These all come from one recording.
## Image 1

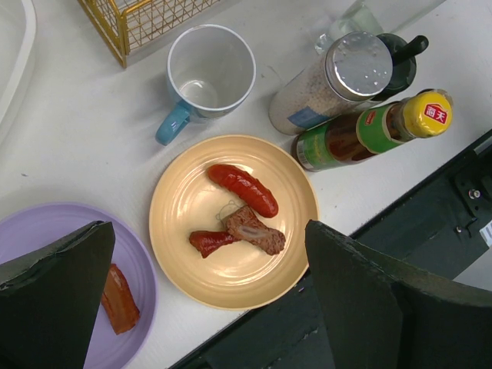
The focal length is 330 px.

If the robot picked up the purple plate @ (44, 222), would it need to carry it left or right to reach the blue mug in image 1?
Right
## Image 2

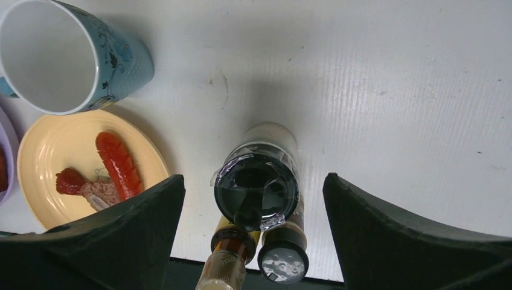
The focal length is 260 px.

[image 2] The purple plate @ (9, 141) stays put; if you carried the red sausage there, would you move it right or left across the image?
Left
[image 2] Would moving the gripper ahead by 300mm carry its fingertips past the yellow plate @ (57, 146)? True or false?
True
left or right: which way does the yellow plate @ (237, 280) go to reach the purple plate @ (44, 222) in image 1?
Left
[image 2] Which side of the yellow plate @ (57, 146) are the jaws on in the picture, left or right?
Right
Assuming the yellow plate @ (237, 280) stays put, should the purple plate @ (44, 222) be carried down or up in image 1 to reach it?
Down
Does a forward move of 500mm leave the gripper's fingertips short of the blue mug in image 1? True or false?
False
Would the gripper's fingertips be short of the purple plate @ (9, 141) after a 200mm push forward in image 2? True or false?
False
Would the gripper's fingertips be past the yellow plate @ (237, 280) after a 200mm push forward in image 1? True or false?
True
